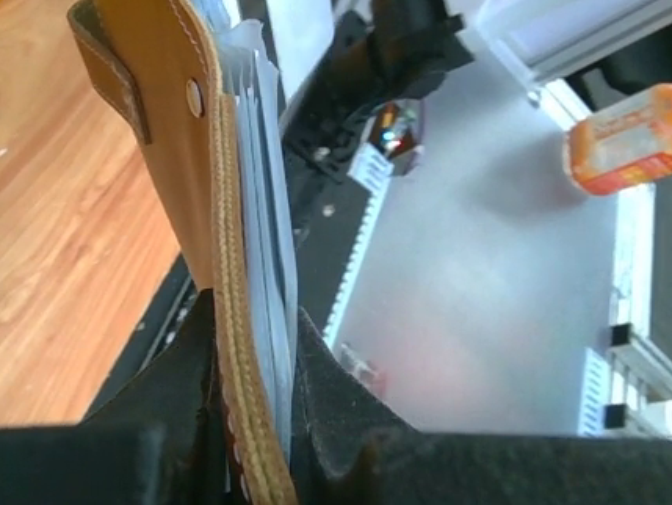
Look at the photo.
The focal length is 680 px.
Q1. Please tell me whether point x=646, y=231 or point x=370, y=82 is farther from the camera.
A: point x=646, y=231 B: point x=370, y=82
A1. A

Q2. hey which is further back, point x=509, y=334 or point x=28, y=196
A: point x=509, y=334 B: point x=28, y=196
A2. A

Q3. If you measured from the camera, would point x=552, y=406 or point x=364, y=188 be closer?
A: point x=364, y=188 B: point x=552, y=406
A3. A

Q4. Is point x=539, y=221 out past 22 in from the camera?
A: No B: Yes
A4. B

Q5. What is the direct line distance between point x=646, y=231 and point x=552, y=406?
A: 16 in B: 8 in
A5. A

